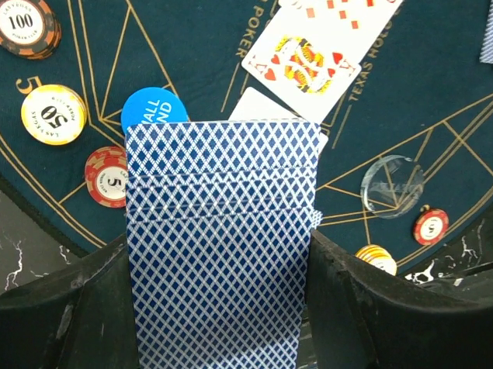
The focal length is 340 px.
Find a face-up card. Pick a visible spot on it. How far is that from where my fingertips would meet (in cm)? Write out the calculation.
Where the fingertips would meet: pixel (226, 226), depth ~ 14.9 cm
Face-up card: pixel (307, 72), depth ~ 27.4 cm
Forward = object depth - fingertip depth = 27.4 - 14.9 = 12.5 cm
Right of the fingertips ~ 6.4 cm
Down from the fingertips ~ -11.1 cm
Distance = sqrt(forward**2 + right**2 + down**2) = sqrt(12.5**2 + 6.4**2 + (-11.1)**2) = 17.9 cm
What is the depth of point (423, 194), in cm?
34.3
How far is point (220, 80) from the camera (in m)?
0.263
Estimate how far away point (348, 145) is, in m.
0.307
